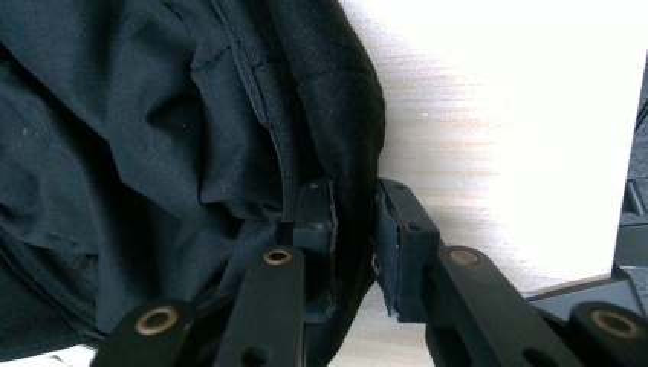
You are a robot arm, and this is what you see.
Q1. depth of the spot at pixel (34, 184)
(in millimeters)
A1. 156 millimeters

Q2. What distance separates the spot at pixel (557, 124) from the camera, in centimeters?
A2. 11.7 centimeters

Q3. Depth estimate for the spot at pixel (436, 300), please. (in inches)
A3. 2.8 inches

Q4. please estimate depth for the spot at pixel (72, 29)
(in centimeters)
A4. 11.4 centimeters

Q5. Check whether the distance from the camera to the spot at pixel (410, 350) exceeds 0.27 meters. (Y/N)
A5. N

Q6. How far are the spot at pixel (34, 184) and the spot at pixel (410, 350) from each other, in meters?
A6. 0.194 meters

